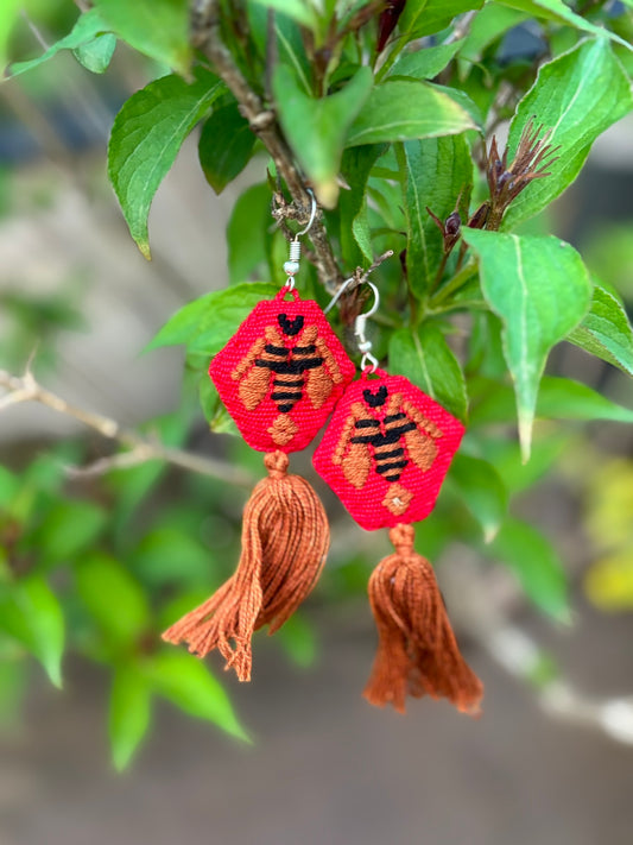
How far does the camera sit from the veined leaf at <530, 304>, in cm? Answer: 16.5 cm
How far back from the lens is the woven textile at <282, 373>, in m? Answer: 0.195 m
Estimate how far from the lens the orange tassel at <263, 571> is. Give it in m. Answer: 0.207 m
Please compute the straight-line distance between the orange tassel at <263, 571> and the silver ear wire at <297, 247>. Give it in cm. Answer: 5.8 cm
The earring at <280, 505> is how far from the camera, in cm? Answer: 20.5 cm
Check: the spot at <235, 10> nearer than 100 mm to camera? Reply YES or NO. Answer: NO
